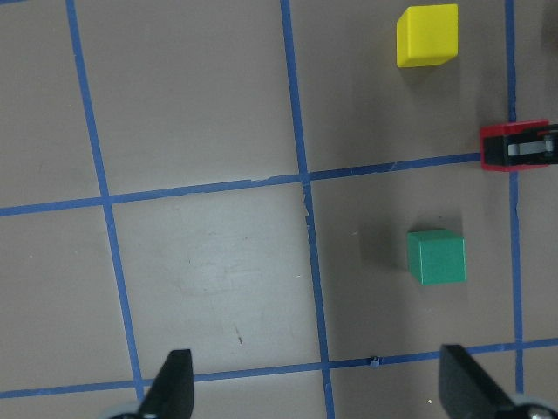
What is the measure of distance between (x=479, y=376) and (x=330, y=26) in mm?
417

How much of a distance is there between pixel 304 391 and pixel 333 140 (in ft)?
1.046

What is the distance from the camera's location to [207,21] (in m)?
0.454

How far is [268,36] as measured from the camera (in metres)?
0.454

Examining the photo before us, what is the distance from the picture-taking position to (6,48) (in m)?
0.463

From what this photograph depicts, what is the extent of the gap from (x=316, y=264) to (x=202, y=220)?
0.149 meters

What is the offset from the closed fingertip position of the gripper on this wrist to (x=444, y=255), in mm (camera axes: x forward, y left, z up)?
(279, -164, 8)

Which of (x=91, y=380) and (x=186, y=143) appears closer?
(x=186, y=143)

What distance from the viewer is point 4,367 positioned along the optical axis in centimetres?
52.3

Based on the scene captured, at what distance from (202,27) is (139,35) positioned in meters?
0.072

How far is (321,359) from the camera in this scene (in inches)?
20.13

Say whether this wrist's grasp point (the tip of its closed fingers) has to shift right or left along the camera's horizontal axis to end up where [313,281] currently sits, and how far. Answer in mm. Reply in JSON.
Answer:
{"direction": "right", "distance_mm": 26}

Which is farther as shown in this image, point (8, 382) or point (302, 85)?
point (8, 382)

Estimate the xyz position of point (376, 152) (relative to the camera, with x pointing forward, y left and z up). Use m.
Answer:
(0.471, -0.109, 0.066)

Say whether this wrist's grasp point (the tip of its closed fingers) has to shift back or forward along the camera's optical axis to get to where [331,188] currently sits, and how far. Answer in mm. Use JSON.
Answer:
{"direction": "forward", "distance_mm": 318}

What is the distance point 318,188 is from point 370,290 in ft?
0.461

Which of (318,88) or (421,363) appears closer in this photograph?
(318,88)

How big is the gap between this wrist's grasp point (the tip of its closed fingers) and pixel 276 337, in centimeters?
36.4

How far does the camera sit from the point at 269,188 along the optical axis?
481 millimetres

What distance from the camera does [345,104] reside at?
46.4 cm

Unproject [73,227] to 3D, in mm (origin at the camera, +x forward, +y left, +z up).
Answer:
(493, 256, -23)

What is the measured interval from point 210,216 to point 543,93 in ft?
1.343

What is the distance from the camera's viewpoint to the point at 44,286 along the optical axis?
506 mm

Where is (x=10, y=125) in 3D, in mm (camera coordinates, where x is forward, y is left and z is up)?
(476, 324, 99)

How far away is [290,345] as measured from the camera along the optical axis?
1.671 feet
